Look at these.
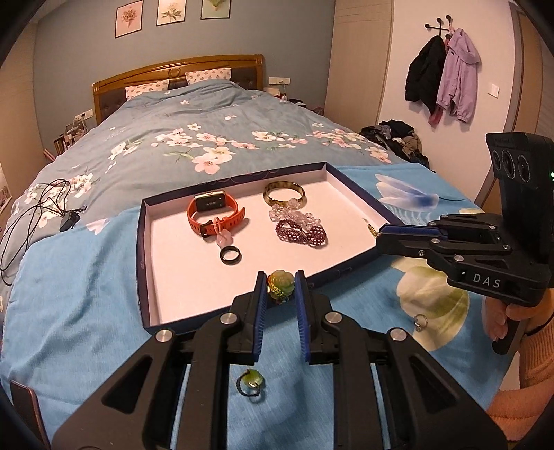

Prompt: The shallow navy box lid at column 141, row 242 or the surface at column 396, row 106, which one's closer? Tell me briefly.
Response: The shallow navy box lid at column 141, row 242, I think.

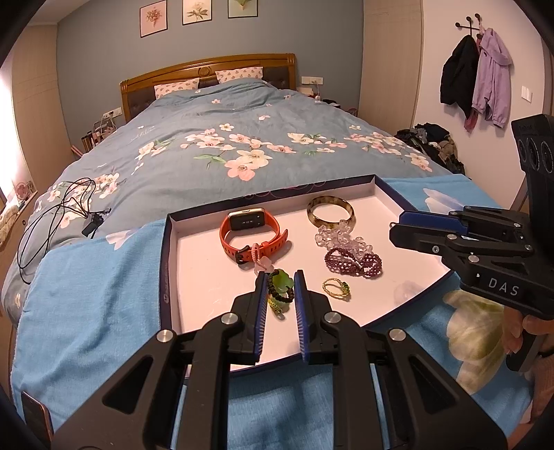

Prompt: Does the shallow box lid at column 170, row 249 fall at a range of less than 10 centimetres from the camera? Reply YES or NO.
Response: NO

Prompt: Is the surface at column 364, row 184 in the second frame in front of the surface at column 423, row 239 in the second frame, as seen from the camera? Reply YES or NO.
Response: NO

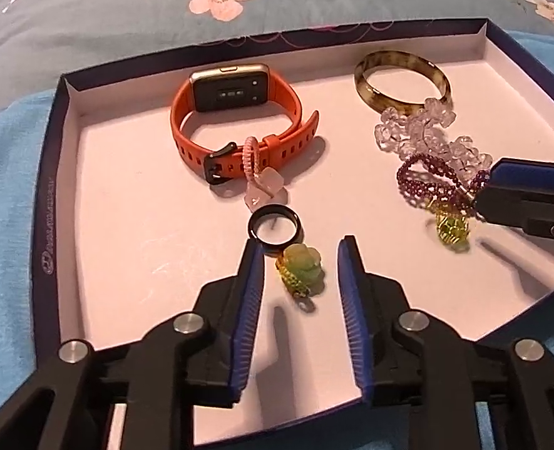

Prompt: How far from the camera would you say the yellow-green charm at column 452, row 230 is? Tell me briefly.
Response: The camera is 15.9 centimetres from the yellow-green charm at column 452, row 230.

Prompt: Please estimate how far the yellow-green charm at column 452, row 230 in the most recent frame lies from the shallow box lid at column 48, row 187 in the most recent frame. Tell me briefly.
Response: About 17.6 centimetres apart.

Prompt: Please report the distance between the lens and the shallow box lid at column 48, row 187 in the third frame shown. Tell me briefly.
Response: Around 14.2 centimetres.

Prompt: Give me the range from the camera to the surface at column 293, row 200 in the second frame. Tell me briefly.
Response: 27.3 centimetres, roughly.

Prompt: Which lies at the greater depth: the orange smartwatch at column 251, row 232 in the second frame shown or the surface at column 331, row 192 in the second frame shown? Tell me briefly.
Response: The surface at column 331, row 192 in the second frame shown, it's more distant.

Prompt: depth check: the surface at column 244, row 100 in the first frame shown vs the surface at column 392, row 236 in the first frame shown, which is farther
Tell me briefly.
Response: Looks like the surface at column 244, row 100 in the first frame shown.

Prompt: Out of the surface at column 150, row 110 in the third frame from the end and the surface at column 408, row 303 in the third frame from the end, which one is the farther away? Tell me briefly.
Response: The surface at column 150, row 110 in the third frame from the end is further.

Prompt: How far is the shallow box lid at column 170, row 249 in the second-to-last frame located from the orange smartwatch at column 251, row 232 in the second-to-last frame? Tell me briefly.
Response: 9.5 centimetres

